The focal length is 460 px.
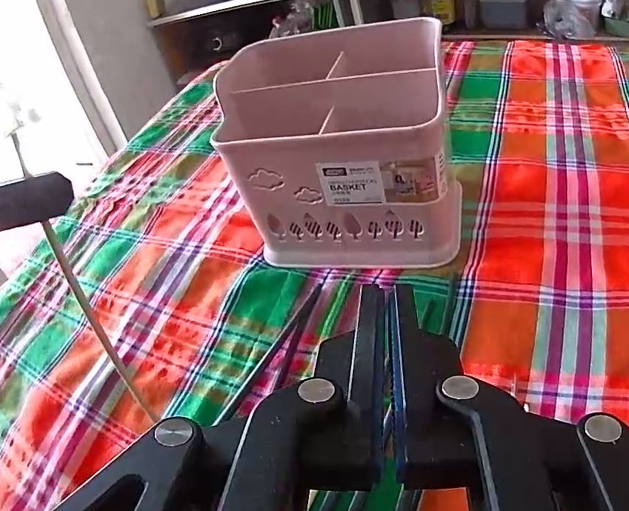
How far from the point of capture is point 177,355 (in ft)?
1.03

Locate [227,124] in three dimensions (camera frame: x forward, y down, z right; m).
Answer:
(0.299, -0.087, -0.061)

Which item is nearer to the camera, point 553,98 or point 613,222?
point 613,222

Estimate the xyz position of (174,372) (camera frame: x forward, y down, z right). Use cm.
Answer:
(30.2, 8.3, -9.8)

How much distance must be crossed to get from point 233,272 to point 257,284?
0.03 meters

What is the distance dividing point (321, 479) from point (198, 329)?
0.26 metres

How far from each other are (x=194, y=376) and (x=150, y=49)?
1.44 meters

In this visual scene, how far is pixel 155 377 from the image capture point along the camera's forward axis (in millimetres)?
303

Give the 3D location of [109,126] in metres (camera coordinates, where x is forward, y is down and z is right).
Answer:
(1.419, -0.413, -0.721)

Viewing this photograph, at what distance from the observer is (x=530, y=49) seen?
0.48 meters

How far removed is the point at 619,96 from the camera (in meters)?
0.37

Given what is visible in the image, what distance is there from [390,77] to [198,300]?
0.21m

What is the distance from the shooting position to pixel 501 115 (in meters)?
0.40

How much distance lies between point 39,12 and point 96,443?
1.37 m

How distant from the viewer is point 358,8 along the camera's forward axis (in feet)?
3.69

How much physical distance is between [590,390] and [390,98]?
0.692 ft

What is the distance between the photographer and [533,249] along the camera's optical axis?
0.28m

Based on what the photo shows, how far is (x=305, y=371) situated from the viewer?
10.88 inches

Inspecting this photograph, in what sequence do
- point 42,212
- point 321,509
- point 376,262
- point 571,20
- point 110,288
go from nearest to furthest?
point 42,212
point 321,509
point 376,262
point 110,288
point 571,20

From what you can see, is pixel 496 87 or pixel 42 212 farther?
pixel 496 87

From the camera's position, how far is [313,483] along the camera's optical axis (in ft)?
0.25

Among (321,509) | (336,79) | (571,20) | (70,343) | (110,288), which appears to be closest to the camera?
(321,509)

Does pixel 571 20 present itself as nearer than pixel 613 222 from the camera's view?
No
